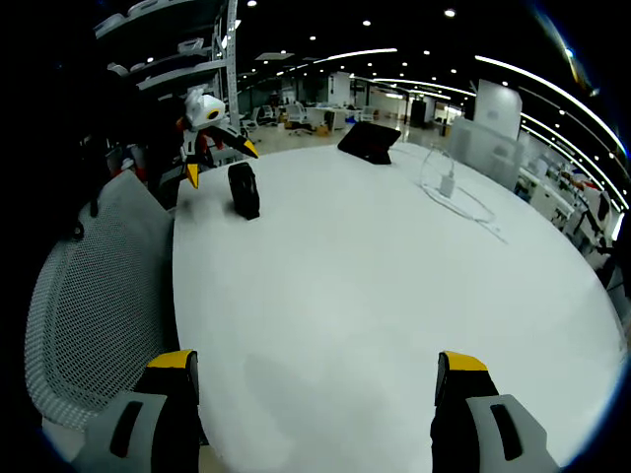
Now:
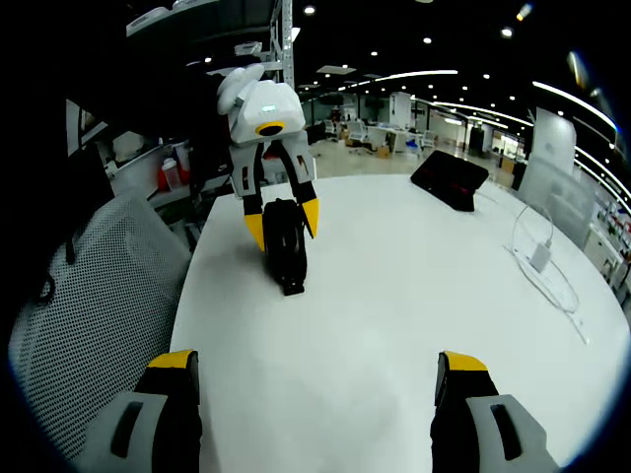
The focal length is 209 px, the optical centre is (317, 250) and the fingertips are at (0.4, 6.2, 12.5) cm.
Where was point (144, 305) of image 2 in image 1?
[142, 268]
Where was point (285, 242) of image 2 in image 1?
[245, 185]
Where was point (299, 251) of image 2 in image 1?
[253, 192]
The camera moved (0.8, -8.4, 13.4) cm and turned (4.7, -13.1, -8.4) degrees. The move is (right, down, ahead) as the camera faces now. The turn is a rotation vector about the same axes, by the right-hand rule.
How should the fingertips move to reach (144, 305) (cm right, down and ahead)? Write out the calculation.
Match in image 1: (142, 268)
Lens distortion: too large to triangulate
Estimated depth: about 18.9 cm
Right of the camera: about -21.7 cm
Down from the camera: about 6.9 cm
Offset = (right, down, depth) - fingertips = (-21.7, 6.9, 18.9) - (0.4, 6.2, 12.5) = (-22.1, 0.7, 6.4) cm
Is that point where the fingertips would close? no
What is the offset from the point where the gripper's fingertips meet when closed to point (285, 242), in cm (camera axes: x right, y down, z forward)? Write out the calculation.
Match in image 1: (245, 185)
Lens distortion: too large to triangulate
Estimated depth: about 23.1 cm
Right of the camera = (x - centre x) * depth / focal length = (285 - 317) * 23.1 / 209 = -3.5 cm
Down from the camera = (y - centre y) * depth / focal length = (242 - 250) * 23.1 / 209 = -0.9 cm
Offset = (right, down, depth) - fingertips = (-3.5, -0.9, 23.1) - (0.4, 6.2, 12.5) = (-3.9, -7.1, 10.6) cm
Is that point where the fingertips would close? no
